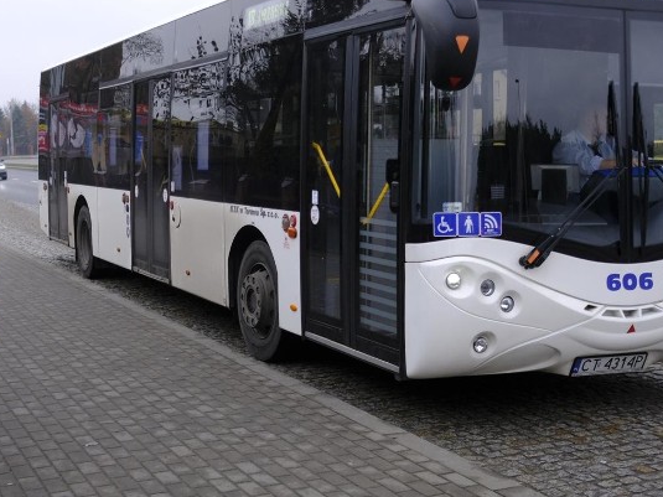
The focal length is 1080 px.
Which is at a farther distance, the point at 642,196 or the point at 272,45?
the point at 272,45

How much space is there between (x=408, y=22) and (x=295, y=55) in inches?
70.6

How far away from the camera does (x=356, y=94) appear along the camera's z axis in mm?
7358

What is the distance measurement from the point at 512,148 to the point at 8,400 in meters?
3.89

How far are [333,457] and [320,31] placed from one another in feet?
10.7

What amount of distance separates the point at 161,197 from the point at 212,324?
1.46 m

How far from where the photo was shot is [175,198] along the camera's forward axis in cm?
1093

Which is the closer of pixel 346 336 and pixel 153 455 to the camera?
pixel 153 455

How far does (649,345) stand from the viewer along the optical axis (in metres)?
6.96

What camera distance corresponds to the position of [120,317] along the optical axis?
11117 millimetres

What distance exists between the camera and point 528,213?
260 inches

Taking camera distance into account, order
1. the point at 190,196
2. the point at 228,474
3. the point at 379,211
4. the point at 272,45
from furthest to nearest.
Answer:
1. the point at 190,196
2. the point at 272,45
3. the point at 379,211
4. the point at 228,474

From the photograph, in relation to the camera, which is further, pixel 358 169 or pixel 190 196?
pixel 190 196

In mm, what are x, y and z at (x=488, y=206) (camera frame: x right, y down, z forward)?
(928, -251, 6482)

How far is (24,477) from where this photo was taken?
5.80m

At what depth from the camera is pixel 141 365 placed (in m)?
8.75

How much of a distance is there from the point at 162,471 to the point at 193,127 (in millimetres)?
5111

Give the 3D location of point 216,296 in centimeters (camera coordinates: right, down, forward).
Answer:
(-106, 45, 994)

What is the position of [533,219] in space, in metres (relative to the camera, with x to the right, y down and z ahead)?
(1.21, -0.17, 6.61)

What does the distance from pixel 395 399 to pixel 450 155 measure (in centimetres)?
209

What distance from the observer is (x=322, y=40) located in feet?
25.7

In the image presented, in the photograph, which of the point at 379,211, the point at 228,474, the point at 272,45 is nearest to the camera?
the point at 228,474

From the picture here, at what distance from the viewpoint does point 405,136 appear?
21.6ft
